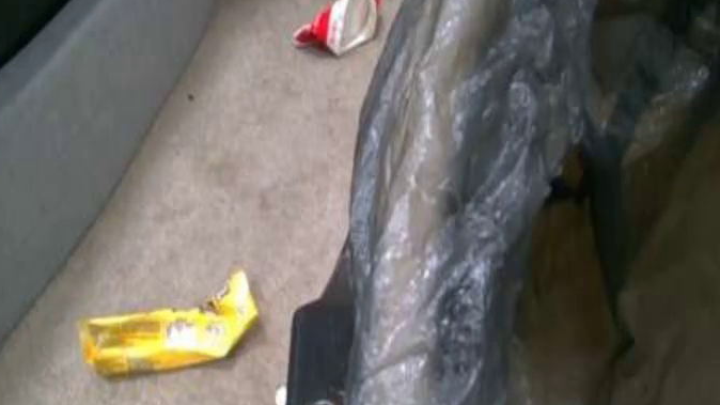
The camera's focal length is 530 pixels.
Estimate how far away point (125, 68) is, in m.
0.762
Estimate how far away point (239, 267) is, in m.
0.673
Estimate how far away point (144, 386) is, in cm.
59.0
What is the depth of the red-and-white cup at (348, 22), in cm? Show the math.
Physical size: about 14.2 cm
Opposite edges: (313, 47), (381, 0)
Apparent size = sqrt((381 - 313)^2 + (47 - 0)^2) = 83 px
Distance from the camera = focal length * physical size / apparent size = 530 * 14.2 / 83 = 90.7 cm
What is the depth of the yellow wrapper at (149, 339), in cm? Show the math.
Physical size: about 19.7 cm
Opposite edges: (85, 360), (257, 306)
Apparent size = sqrt((257 - 85)^2 + (360 - 306)^2) = 180 px
Distance from the camera = focal length * physical size / apparent size = 530 * 19.7 / 180 = 58.0 cm
